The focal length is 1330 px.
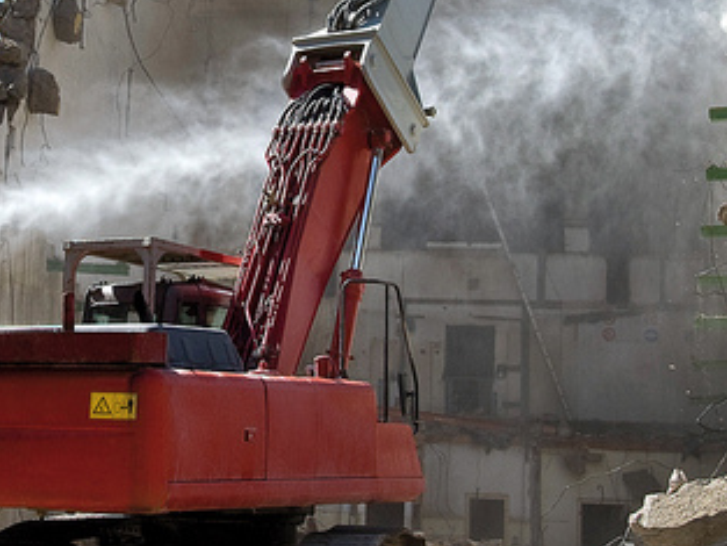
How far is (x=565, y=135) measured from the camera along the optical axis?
62.2 feet

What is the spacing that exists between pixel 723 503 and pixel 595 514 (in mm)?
8129

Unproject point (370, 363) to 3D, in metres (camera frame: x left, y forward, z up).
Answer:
(-0.09, 18.66, -1.25)

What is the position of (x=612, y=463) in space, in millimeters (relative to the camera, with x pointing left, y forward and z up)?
(-3197, 17664, -2449)

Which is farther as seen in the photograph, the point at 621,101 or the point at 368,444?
the point at 621,101

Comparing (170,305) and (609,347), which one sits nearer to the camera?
(170,305)

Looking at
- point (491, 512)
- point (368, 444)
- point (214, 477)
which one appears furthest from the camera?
point (491, 512)

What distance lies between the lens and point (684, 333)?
18217mm

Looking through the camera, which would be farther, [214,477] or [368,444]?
[368,444]

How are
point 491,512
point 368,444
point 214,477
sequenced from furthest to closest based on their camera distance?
point 491,512 → point 368,444 → point 214,477

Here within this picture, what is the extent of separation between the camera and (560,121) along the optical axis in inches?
746

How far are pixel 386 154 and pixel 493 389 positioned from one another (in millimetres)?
9518

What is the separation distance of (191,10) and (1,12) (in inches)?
235

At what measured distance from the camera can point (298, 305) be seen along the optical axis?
839 cm

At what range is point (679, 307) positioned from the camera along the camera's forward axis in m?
18.3

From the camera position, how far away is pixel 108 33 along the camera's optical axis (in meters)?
16.7

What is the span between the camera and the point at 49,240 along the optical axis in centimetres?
1493

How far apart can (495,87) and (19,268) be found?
753 cm

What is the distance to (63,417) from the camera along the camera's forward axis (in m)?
6.36

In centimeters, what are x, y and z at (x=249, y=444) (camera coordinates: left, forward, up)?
(59, 685, -88)

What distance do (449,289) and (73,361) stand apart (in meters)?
12.6

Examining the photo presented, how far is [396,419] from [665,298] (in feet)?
34.0

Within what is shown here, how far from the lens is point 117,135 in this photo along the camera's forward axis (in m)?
16.9
